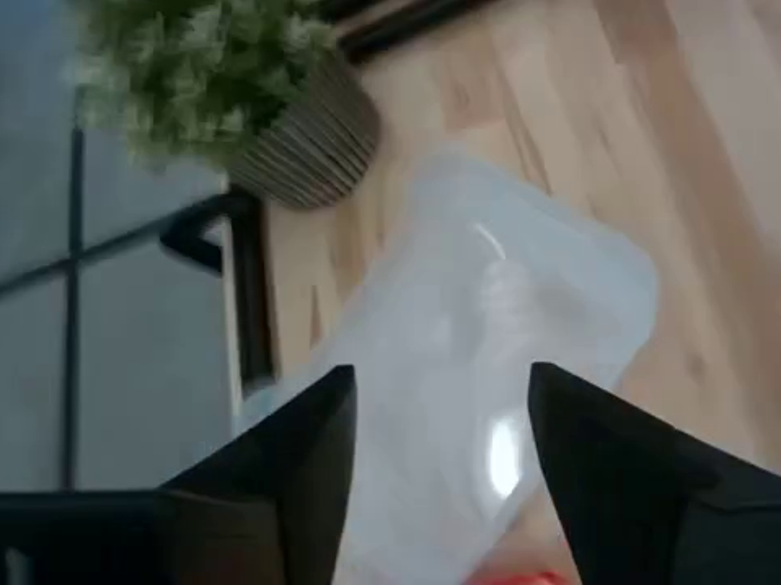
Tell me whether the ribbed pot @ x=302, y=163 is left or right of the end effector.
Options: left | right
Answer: left
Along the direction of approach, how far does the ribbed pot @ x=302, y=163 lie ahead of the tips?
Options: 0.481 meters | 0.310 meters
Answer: 0.310 meters
